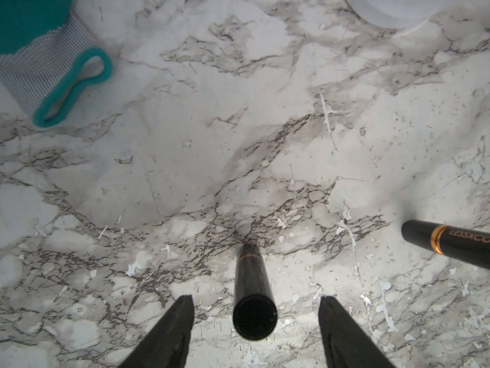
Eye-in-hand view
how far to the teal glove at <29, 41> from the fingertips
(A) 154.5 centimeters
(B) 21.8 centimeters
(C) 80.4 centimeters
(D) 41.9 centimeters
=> (B)
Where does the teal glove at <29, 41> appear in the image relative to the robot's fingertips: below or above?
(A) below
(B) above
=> (B)
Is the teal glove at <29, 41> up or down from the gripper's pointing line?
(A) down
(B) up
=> (B)
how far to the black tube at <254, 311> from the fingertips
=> 0.3 centimeters
